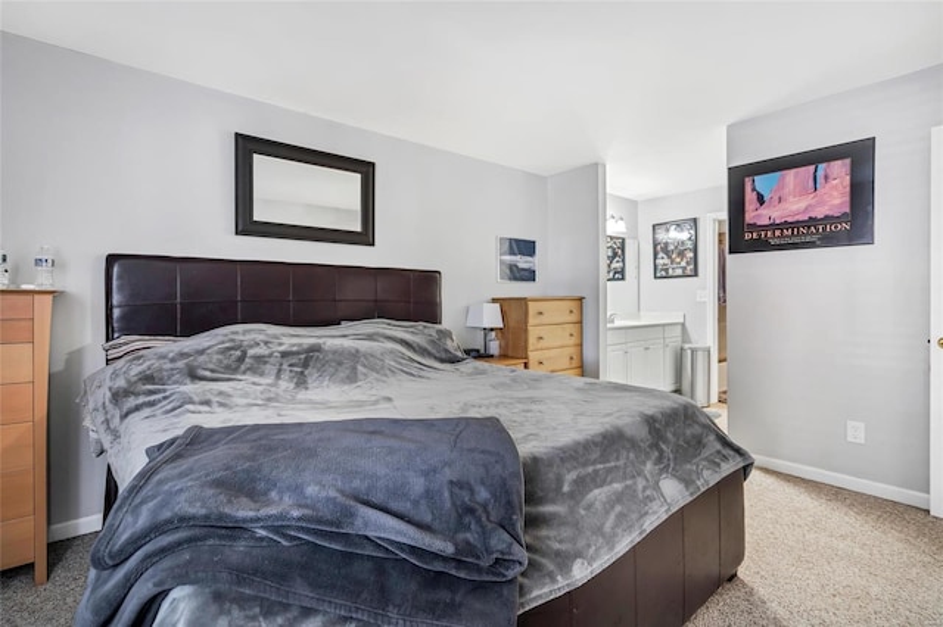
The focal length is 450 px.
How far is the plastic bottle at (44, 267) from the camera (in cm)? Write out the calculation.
Edges: (44, 246), (44, 289)
Physical size ≈ 20.2 cm
Size in pixels = 289 − 246 = 43 px
Depth = focal length × physical size ÷ size in pixels = 450 × 20.2 ÷ 43 = 211.4 cm
